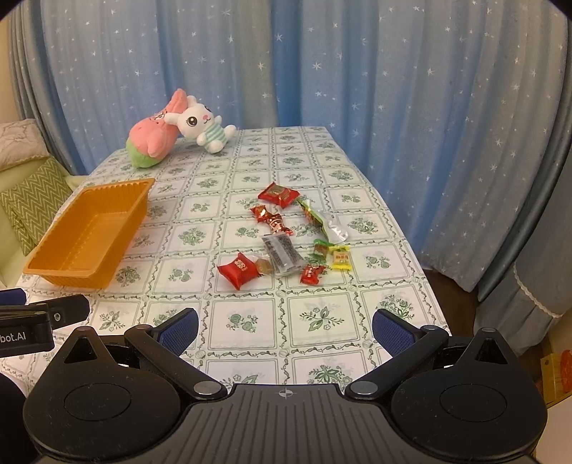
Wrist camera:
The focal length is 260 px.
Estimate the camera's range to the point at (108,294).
14.2 inches
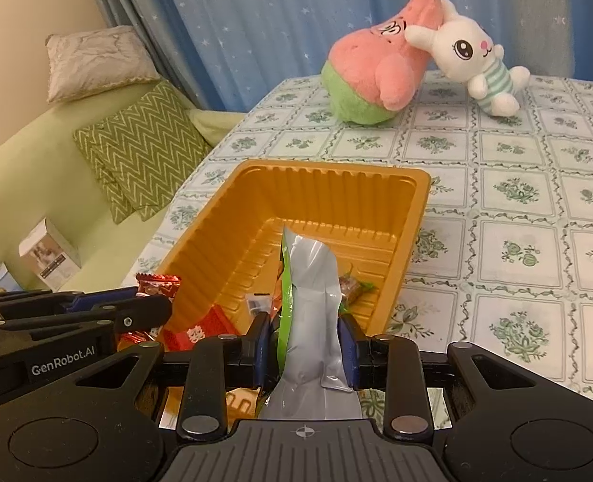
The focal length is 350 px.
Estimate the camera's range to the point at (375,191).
13.3 inches
